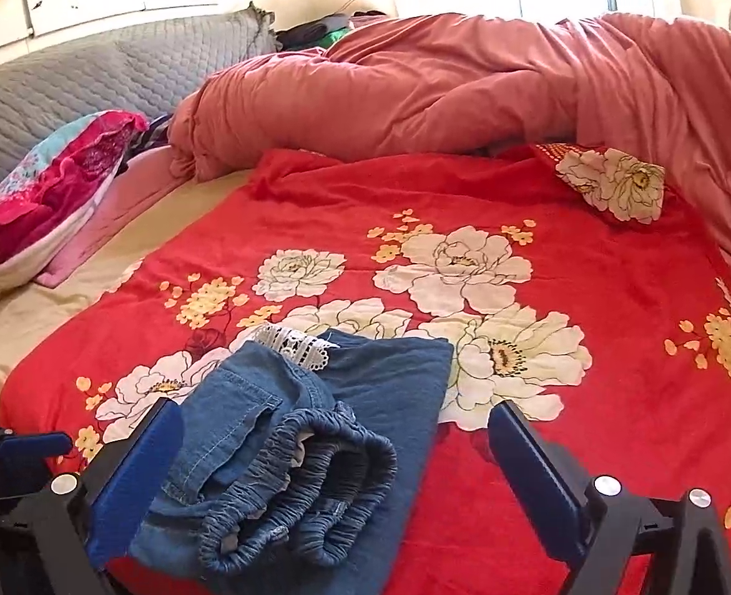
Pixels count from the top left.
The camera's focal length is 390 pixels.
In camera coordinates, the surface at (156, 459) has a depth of 0.085 m.
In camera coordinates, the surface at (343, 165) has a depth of 0.613 m.
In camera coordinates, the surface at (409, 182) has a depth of 0.575 m.
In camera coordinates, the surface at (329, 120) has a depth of 0.640 m.
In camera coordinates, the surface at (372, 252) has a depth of 0.467 m.
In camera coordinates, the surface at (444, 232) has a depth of 0.474 m.
